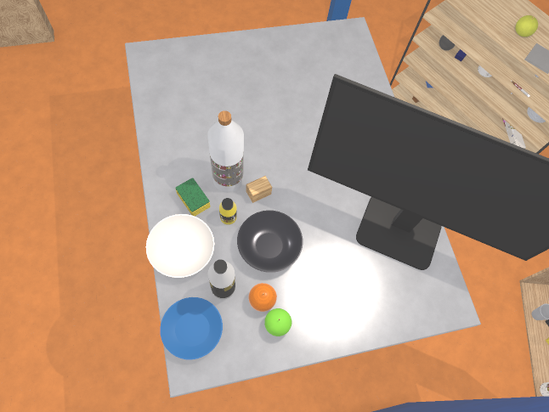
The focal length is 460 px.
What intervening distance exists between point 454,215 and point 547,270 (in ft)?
3.689

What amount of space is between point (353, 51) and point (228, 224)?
75.9cm

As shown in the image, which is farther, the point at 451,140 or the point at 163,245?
the point at 163,245

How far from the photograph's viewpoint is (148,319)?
6.383 ft

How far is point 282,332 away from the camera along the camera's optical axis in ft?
3.695

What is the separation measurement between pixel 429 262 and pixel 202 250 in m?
0.626

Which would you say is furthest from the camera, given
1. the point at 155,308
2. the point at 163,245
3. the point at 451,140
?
the point at 155,308

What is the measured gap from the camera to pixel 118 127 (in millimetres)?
2317

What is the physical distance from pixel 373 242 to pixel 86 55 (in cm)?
196.9

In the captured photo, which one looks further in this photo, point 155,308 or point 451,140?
point 155,308

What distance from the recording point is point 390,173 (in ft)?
3.523

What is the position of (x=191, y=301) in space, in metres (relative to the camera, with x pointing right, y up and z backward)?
(-0.211, -0.245, -1.172)

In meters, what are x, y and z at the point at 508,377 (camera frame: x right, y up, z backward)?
(1.008, -0.739, -1.944)

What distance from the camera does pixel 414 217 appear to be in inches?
47.90

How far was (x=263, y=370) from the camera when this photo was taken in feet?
3.716

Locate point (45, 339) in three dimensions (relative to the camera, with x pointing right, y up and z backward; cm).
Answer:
(-93.5, -54.6, -188.7)

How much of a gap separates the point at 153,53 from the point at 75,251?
3.292 feet

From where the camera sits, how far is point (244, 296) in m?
1.206

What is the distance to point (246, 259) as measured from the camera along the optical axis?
120.8 cm

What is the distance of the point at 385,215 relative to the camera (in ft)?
4.324

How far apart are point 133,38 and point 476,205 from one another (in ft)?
7.059

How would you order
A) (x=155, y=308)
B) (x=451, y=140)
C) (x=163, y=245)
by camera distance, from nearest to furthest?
(x=451, y=140) < (x=163, y=245) < (x=155, y=308)
